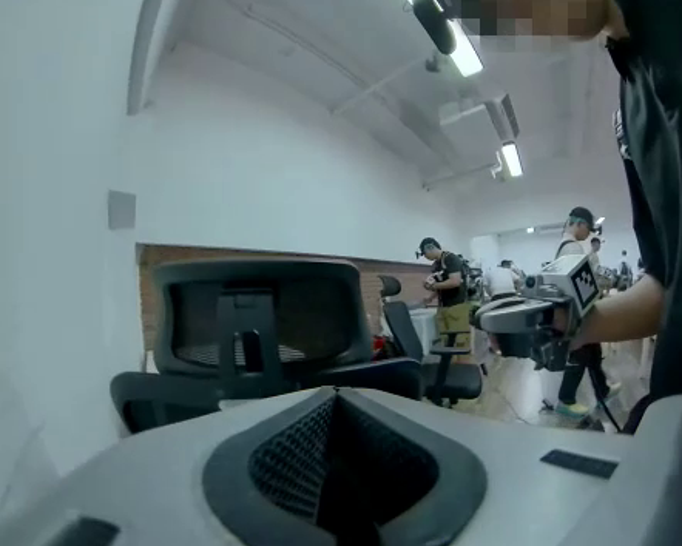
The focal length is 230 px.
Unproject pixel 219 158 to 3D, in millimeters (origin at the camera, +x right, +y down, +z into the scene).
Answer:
(-841, -809, 1417)

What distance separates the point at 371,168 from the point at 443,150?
1526mm

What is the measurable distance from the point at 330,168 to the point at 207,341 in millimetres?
2236

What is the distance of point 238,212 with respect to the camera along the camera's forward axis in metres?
1.522

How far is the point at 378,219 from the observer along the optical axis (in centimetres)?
271.5

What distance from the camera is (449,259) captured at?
223.1 cm

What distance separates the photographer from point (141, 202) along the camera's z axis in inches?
41.13

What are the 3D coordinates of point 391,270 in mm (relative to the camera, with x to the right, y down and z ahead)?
(646, -31, 2954)

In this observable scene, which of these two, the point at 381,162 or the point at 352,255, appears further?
the point at 381,162

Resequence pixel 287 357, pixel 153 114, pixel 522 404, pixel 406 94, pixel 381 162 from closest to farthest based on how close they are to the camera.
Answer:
1. pixel 287 357
2. pixel 153 114
3. pixel 522 404
4. pixel 406 94
5. pixel 381 162

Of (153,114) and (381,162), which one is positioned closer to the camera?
(153,114)

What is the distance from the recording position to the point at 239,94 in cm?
150.9

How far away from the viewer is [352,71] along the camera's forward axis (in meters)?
1.873

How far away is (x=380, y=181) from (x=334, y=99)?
111.1 centimetres

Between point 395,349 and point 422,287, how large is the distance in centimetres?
155.4

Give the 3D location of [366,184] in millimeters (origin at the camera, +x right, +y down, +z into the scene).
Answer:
(298, -1033, 2599)

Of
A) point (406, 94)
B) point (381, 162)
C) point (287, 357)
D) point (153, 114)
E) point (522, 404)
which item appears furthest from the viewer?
point (381, 162)

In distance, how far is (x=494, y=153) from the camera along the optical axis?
97.90 inches

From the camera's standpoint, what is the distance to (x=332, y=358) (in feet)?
1.011

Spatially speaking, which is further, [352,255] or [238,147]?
[352,255]

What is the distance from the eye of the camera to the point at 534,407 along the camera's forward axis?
1381 millimetres

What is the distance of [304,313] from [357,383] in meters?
0.118

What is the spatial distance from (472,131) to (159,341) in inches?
117.98
